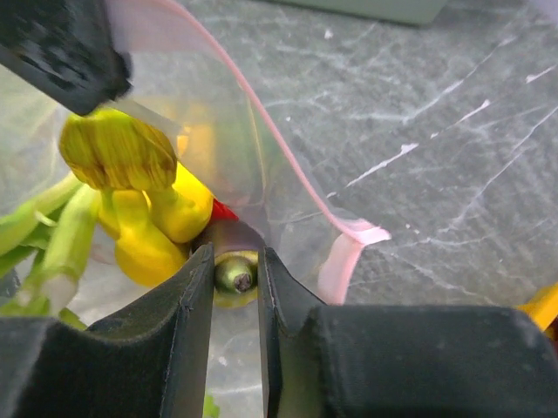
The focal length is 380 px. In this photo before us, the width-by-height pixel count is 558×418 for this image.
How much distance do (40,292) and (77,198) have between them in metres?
0.059

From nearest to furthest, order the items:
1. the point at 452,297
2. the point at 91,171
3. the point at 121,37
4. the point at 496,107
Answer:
the point at 121,37
the point at 91,171
the point at 452,297
the point at 496,107

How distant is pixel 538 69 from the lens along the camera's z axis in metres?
0.486

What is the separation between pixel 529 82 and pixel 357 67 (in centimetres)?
21.1

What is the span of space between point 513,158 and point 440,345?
0.482 meters

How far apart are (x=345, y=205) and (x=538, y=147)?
0.239 metres

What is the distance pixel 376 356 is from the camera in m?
0.032

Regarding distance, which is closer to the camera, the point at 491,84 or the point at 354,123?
the point at 354,123

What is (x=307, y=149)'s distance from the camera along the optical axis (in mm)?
420

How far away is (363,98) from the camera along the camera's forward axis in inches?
17.70

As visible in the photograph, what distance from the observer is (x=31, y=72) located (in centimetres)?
7.7

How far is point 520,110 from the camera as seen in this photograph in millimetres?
463

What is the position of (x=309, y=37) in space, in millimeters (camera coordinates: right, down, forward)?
(38, -214, 474)

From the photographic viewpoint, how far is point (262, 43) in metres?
0.464

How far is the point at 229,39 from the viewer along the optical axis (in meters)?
0.463

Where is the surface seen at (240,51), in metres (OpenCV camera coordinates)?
(-0.048, -0.192, 0.457)

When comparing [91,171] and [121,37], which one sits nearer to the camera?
[121,37]

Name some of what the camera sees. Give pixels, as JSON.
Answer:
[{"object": "purple eggplant", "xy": [229, 233]}]
